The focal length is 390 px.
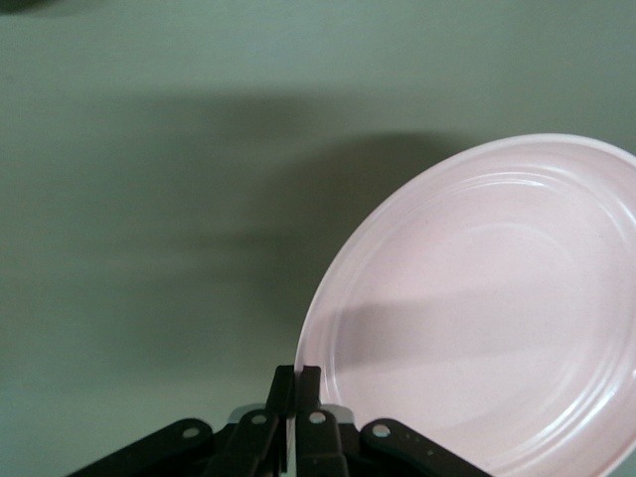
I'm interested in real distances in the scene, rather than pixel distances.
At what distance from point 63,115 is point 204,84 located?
0.309 feet

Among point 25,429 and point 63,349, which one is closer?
point 63,349

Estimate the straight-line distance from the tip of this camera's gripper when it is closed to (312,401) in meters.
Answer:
0.035

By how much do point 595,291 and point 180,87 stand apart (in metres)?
0.260

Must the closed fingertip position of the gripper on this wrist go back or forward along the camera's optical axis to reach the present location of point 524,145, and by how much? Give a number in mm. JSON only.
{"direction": "back", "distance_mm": 21}

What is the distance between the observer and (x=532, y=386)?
18.8 centimetres

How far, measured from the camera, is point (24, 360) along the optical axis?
0.332 metres

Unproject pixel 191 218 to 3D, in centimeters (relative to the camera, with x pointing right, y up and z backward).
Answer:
(-9.7, 1.8, -28.8)

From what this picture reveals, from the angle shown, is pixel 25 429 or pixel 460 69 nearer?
pixel 460 69

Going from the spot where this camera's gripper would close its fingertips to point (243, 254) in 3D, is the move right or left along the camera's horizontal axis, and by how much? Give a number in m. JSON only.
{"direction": "left", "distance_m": 0.051}

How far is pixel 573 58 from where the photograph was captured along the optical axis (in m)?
0.263

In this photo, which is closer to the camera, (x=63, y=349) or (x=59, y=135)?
(x=59, y=135)

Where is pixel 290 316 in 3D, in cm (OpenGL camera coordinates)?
(-2.7, -6.4, -33.7)

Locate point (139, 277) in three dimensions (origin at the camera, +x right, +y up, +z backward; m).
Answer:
(-0.145, -0.028, -0.307)

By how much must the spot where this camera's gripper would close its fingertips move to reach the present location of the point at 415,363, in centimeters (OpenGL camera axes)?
(5.4, 0.7, -1.3)

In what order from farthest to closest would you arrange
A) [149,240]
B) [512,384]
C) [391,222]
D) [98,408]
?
1. [98,408]
2. [149,240]
3. [512,384]
4. [391,222]

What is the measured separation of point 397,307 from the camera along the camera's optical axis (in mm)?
167

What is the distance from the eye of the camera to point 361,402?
0.569 feet

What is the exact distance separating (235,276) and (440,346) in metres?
0.187

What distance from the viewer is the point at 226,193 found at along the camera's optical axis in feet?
0.924

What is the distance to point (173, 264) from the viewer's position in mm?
304

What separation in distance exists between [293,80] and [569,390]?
0.777 ft

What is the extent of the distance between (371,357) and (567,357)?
99 mm

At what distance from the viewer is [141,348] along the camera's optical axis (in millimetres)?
339

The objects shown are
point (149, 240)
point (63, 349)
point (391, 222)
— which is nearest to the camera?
point (391, 222)

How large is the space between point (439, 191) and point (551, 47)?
0.192m

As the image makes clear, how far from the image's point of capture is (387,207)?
0.473 ft
